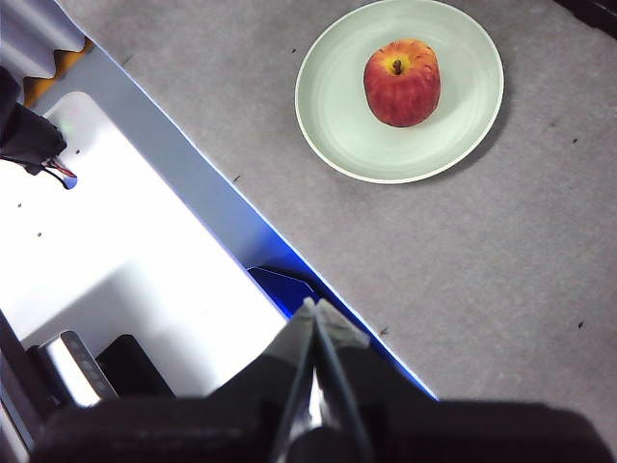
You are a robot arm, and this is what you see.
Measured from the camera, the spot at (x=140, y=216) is 0.466m away.
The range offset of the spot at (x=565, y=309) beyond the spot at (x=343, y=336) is 0.260m.
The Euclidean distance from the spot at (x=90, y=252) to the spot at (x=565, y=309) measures 0.463m.
